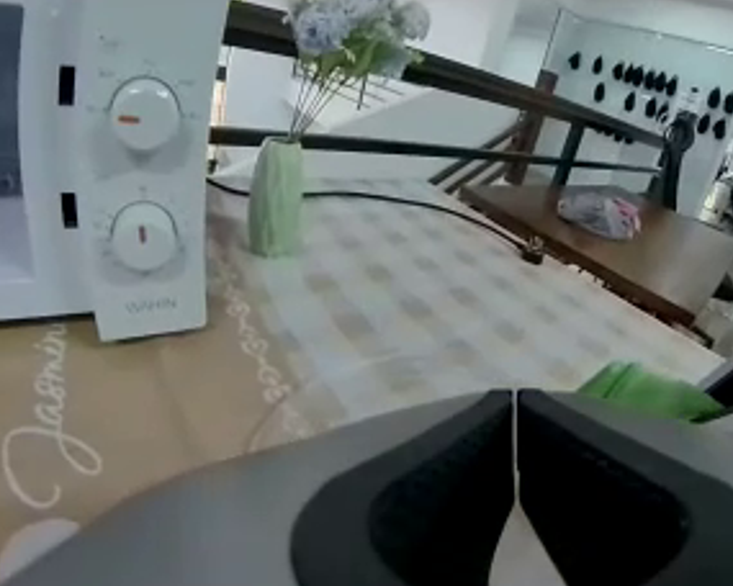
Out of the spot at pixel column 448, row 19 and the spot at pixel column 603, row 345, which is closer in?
The spot at pixel column 603, row 345, I think.
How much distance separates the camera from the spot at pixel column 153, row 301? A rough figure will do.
I'd say 29 centimetres.
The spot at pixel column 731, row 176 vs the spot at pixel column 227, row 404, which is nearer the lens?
The nearer one is the spot at pixel column 227, row 404.
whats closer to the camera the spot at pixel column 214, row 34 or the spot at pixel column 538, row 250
The closer one is the spot at pixel column 214, row 34.
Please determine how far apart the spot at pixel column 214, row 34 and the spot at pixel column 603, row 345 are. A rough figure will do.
Roughly 46 centimetres.
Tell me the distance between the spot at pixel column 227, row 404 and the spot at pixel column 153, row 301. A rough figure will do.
Roughly 9 centimetres in a straight line.
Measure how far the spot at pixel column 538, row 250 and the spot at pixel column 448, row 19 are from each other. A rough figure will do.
439 centimetres
